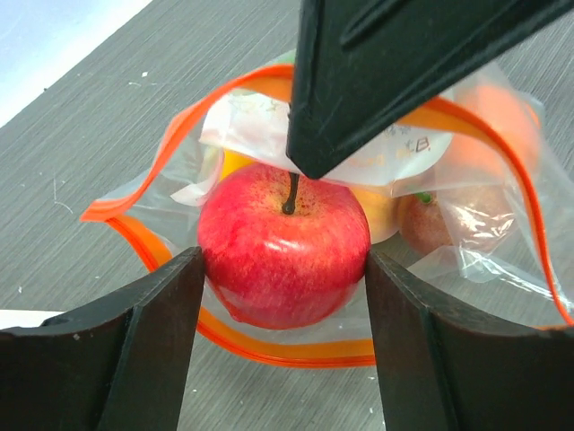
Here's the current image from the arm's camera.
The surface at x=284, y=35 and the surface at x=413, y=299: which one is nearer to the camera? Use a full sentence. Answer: Of the two, the surface at x=284, y=35 and the surface at x=413, y=299, the one nearest the camera is the surface at x=413, y=299.
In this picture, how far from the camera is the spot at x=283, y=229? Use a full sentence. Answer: From the lens, the spot at x=283, y=229 is about 12.1 cm away.
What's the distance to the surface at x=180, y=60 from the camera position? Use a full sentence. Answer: Along the camera's viewing axis, the surface at x=180, y=60 is 40.7 cm out.
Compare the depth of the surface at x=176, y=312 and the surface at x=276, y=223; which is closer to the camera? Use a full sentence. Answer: Between the surface at x=176, y=312 and the surface at x=276, y=223, the one that comes first in depth is the surface at x=176, y=312.
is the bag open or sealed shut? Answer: open
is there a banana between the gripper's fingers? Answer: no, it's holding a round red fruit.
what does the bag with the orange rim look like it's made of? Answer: clear plastic
